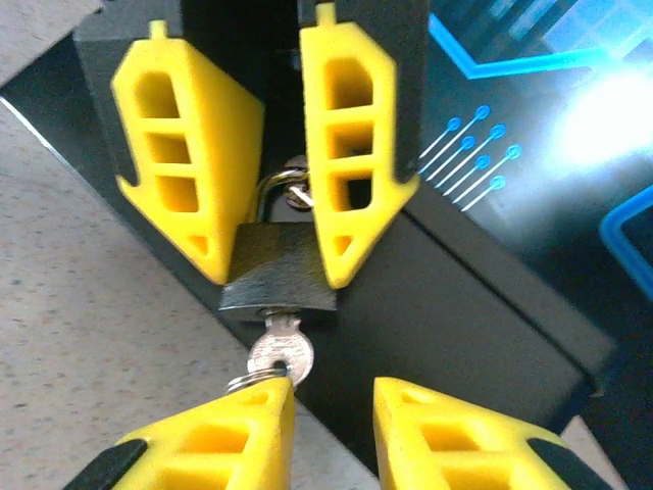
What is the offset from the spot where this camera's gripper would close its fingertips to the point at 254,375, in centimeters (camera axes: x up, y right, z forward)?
(0.2, -2.0, 0.9)

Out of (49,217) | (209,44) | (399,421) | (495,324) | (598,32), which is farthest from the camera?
(598,32)

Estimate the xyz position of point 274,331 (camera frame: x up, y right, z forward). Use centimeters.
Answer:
(-2.2, -1.5, 10.9)

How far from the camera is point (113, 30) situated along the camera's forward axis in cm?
8.5

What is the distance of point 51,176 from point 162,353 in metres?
0.155

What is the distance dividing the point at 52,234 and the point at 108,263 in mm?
39

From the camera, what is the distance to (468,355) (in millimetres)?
124

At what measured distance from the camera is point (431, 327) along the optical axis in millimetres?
126

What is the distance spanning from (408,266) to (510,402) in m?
0.051

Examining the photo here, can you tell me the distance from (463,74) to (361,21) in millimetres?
558

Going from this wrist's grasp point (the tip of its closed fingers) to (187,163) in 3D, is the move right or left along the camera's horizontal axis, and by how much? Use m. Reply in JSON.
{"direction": "left", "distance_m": 0.037}

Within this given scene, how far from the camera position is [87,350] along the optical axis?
23.5 centimetres

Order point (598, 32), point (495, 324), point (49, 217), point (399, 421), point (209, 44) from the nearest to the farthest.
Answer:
point (399, 421) → point (209, 44) → point (495, 324) → point (49, 217) → point (598, 32)

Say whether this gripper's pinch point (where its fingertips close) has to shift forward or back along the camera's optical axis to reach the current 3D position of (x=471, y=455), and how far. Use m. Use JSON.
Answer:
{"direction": "back", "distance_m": 0.034}

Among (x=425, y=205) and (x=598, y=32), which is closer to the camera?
(x=425, y=205)

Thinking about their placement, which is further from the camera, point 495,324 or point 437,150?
point 437,150

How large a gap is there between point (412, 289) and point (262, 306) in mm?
50

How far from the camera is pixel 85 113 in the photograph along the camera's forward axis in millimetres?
144

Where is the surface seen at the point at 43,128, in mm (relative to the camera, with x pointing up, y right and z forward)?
(44, -103, 143)

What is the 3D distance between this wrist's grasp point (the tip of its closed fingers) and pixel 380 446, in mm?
15

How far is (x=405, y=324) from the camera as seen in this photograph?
4.94 inches

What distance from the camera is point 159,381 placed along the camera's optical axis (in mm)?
247

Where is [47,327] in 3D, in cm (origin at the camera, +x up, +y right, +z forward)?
(-4.6, -16.4, 23.1)

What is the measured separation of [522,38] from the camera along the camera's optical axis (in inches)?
19.77

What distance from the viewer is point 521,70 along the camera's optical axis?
0.505 m
